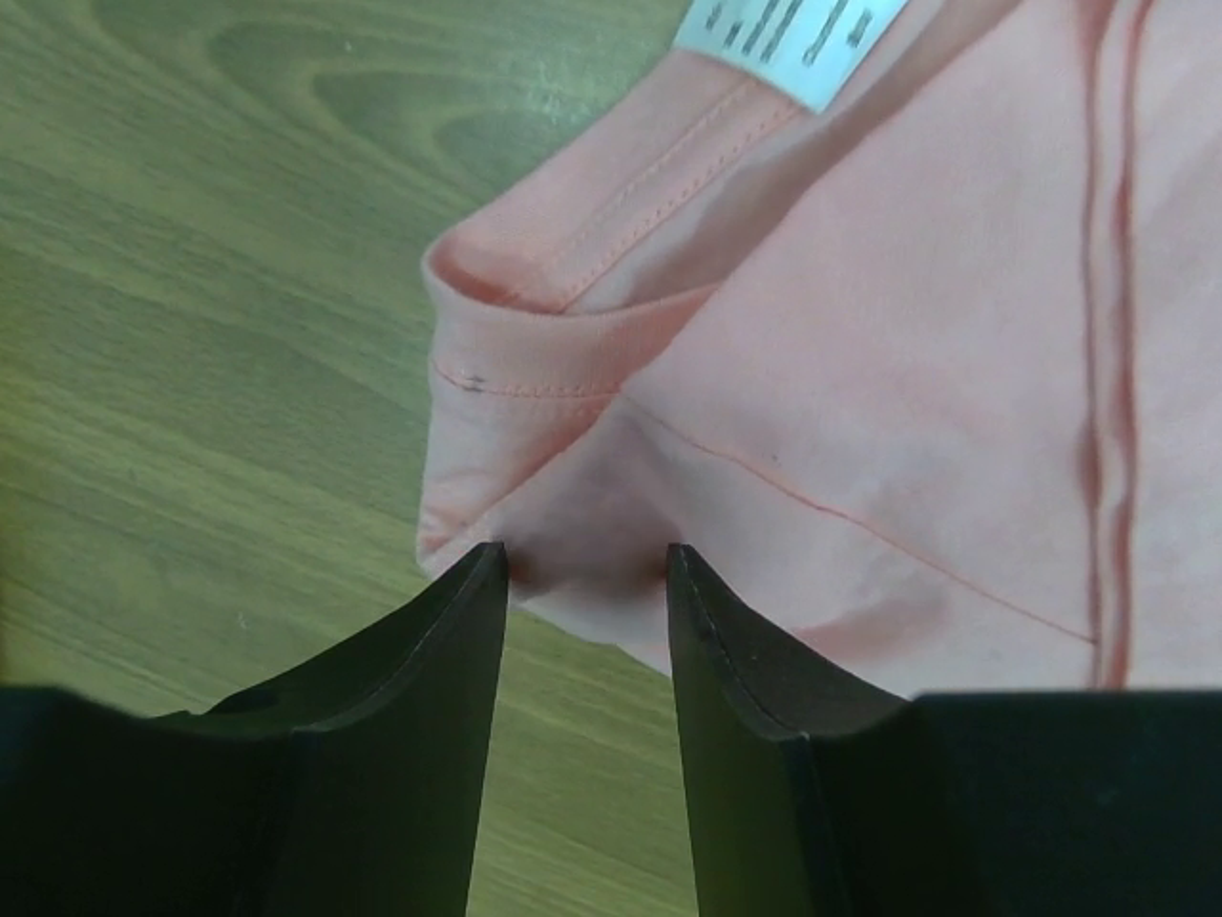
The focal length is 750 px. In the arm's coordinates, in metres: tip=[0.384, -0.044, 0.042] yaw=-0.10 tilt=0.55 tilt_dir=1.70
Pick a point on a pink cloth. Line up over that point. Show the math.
Pink cloth: pixel (881, 348)
Spot straight below the gripper: (595, 532)
Gap right in the image ≈ 0.056 m
Gap up in the image ≈ 0.040 m
Image right, in the arm's axes = (cos(yaw), sin(yaw)) = (cos(-0.10), sin(-0.10)) = (0.995, -0.100)
Image up, in the arm's axes = (-sin(yaw), cos(yaw)) = (0.100, 0.995)
Move = gap right × image right + gap up × image up = 0.056 × (0.995, -0.100) + 0.040 × (0.100, 0.995) = (0.060, 0.034) m
Target = tip + move = (0.384, -0.044) + (0.060, 0.034) = (0.444, -0.010) m
Length of the move = √(0.060² + 0.034²) = 0.069 m
Lined up to begin with (within 0.02 m)? 0.069 ≥ 0.02, so no
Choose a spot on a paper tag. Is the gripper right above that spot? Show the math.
Paper tag: pixel (804, 46)
Spot straight below the gripper: (595, 532)
Gap right in the image ≈ 0.036 m
Gap up in the image ≈ 0.091 m
Image right, in the arm's axes = (cos(yaw), sin(yaw)) = (cos(-0.10), sin(-0.10)) = (0.995, -0.100)
Image up, in the arm's axes = (-sin(yaw), cos(yaw)) = (0.100, 0.995)
Move = gap right × image right + gap up × image up = 0.036 × (0.995, -0.100) + 0.091 × (0.100, 0.995) = (0.045, 0.087) m
Target = tip + move = (0.384, -0.044) + (0.045, 0.087) = (0.429, 0.043) m
Length of the move = √(0.045² + 0.087²) = 0.098 m
Lined up (within 0.02 m)? 0.098 ≥ 0.02, so no
